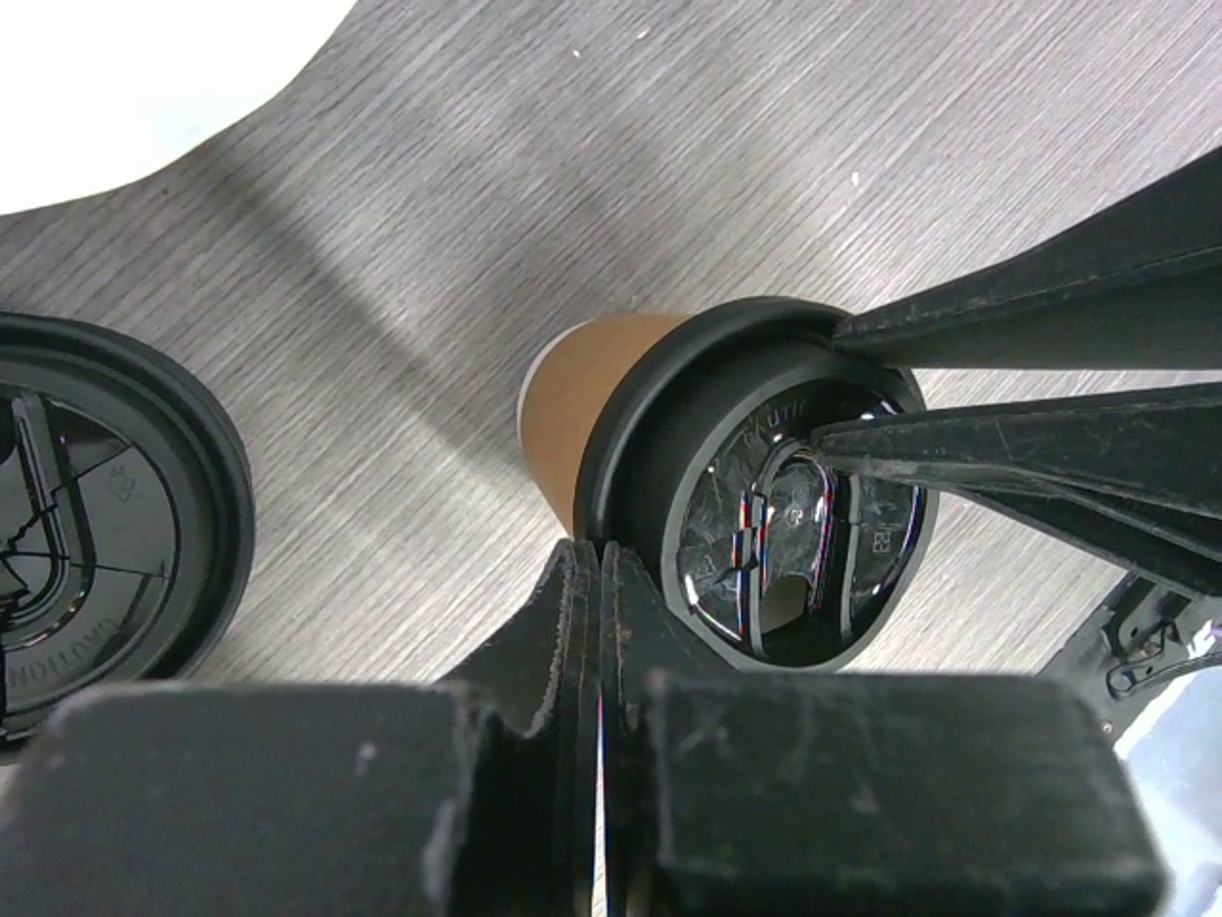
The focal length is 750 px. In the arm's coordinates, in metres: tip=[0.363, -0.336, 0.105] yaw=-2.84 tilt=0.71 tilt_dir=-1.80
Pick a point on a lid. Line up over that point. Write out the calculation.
Lid: pixel (125, 482)
Spot straight below the gripper: (476, 446)
Error right in the picture ≈ -0.083 m
Error up in the picture ≈ 0.014 m (measured in the arm's xy plane; from this camera angle, the point appears below the landing spot)
Picture right, in the arm's axes = (cos(yaw), sin(yaw)) = (cos(-2.84), sin(-2.84)) = (-0.955, -0.297)
Picture up, in the arm's axes = (-sin(yaw), cos(yaw)) = (0.297, -0.955)
Move = error right × picture right + error up × picture up = -0.083 × (-0.955, -0.297) + 0.014 × (0.297, -0.955) = (0.083, 0.011) m
New position = tip + move = (0.363, -0.336) + (0.083, 0.011) = (0.446, -0.325) m
Distance to move = √(0.083² + 0.011²) = 0.084 m
Lined up already (within 0.02 m)? 0.084 ≥ 0.02, so no
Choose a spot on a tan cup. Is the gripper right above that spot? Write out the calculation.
Tan cup: pixel (583, 363)
Spot straight below the gripper: (476, 446)
Error right in the picture ≈ 0.017 m
Error up in the picture ≈ 0.030 m
Picture right, in the arm's axes = (cos(yaw), sin(yaw)) = (cos(-2.84), sin(-2.84)) = (-0.955, -0.297)
Picture up, in the arm's axes = (-sin(yaw), cos(yaw)) = (0.297, -0.955)
Move = error right × picture right + error up × picture up = 0.017 × (-0.955, -0.297) + 0.030 × (0.297, -0.955) = (-0.007, -0.034) m
New position = tip + move = (0.363, -0.336) + (-0.007, -0.034) = (0.356, -0.370) m
Distance to move = √((-0.007)² + (-0.034)²) = 0.035 m
Lined up (within 0.02 m)? 0.035 ≥ 0.02, so no
